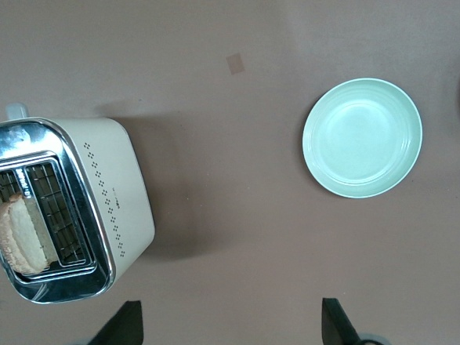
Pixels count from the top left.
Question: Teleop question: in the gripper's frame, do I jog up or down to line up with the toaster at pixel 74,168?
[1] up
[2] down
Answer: [1] up

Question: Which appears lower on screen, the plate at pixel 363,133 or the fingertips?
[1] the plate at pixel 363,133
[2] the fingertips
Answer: [2] the fingertips

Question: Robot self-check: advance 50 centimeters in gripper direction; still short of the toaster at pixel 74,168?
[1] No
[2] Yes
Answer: [1] No

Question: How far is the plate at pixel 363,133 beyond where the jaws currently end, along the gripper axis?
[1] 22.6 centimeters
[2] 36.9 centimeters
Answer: [2] 36.9 centimeters

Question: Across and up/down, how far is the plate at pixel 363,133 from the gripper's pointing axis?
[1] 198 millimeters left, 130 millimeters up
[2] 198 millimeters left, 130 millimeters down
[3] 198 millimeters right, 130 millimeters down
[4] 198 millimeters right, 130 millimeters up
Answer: [4] 198 millimeters right, 130 millimeters up

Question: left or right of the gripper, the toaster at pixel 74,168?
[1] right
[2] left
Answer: [2] left

